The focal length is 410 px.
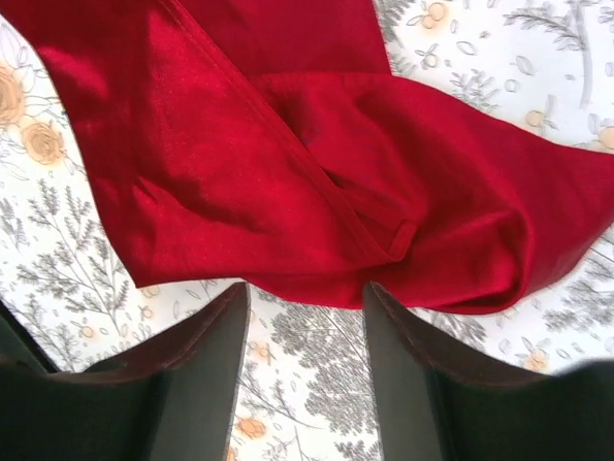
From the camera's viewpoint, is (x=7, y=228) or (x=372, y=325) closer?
(x=372, y=325)

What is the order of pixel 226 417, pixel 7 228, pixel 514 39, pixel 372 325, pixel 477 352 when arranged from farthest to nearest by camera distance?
1. pixel 7 228
2. pixel 514 39
3. pixel 372 325
4. pixel 226 417
5. pixel 477 352

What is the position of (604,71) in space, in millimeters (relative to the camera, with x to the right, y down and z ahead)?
(156, -83, 211)

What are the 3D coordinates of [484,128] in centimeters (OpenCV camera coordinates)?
(9.4, -5.4, 21.4)

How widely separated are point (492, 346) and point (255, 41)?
0.236 m

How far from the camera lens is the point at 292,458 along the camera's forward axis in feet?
1.001

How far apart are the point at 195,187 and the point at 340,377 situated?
0.162m

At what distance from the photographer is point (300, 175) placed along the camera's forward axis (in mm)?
239

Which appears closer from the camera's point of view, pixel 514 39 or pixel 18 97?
pixel 514 39

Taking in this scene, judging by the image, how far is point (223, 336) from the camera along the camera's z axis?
0.104 meters

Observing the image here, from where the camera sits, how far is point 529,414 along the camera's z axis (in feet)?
0.140

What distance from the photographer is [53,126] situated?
0.867 ft

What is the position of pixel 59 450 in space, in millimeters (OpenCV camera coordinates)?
(-27, 24, 43)

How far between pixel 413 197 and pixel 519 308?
101mm

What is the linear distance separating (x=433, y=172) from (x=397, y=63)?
0.064m

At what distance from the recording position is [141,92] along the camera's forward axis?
24.4 centimetres

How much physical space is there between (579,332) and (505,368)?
0.728ft

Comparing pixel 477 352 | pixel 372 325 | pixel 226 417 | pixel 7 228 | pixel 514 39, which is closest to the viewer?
pixel 477 352

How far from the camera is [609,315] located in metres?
0.242

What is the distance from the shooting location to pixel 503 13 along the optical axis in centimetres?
21.1

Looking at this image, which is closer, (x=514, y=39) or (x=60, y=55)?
(x=514, y=39)

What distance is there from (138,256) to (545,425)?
0.269 meters

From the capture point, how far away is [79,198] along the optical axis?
275 millimetres
